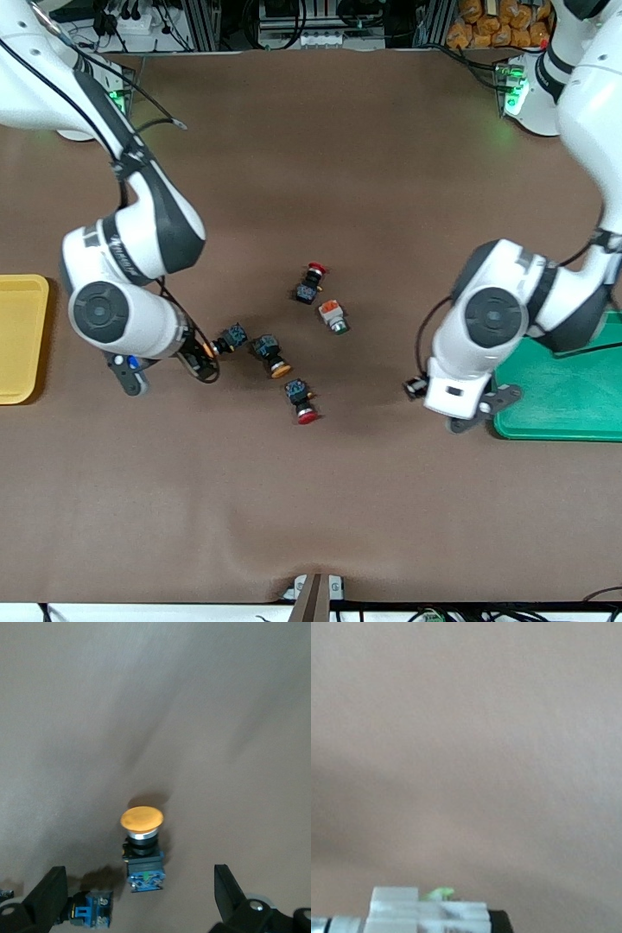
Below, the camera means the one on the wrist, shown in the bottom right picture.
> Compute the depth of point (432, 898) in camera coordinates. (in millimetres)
approximately 157 millimetres
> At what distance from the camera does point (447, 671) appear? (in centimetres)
approximately 23 centimetres
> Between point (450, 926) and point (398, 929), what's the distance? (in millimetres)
approximately 15 millimetres
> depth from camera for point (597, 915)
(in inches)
approximately 10 inches
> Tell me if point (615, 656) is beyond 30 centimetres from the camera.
nope
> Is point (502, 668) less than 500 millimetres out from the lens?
yep
